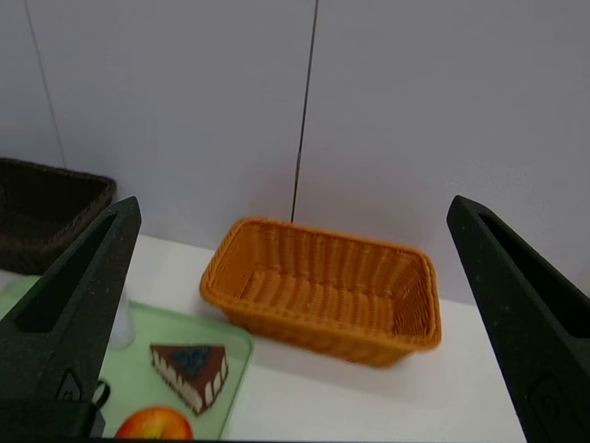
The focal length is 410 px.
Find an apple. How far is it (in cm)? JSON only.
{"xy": [156, 422], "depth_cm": 37.1}
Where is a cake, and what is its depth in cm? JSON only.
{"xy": [192, 366], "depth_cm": 44.6}
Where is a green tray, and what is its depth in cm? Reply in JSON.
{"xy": [170, 328], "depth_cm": 54.5}
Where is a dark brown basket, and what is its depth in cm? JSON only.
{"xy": [4, 209], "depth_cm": 74.6}
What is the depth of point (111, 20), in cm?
53.6
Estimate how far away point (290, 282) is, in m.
0.630
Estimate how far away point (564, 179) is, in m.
0.494
